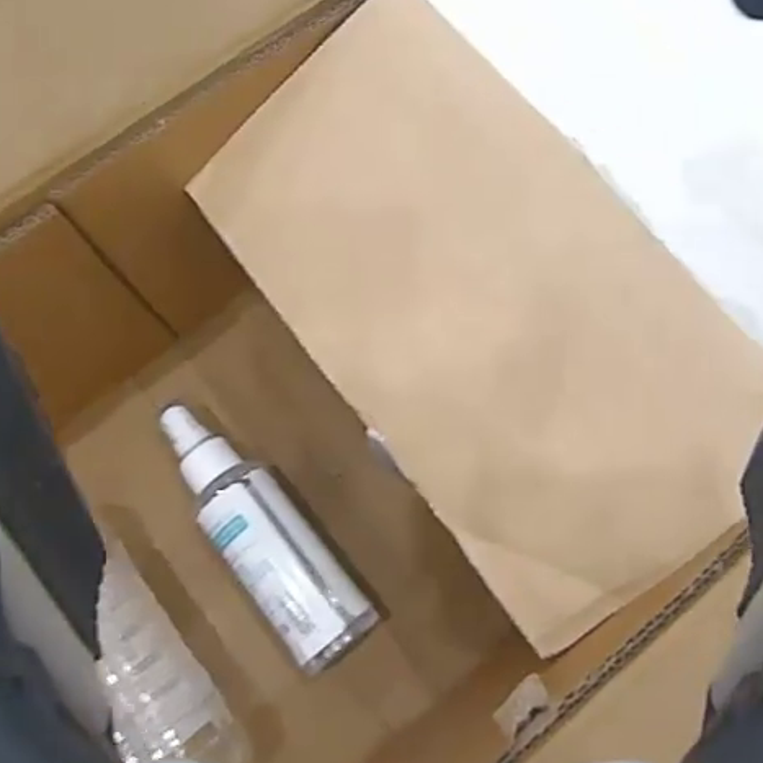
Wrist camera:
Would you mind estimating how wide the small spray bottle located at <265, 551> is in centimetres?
4.0 cm

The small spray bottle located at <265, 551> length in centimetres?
14.4 cm

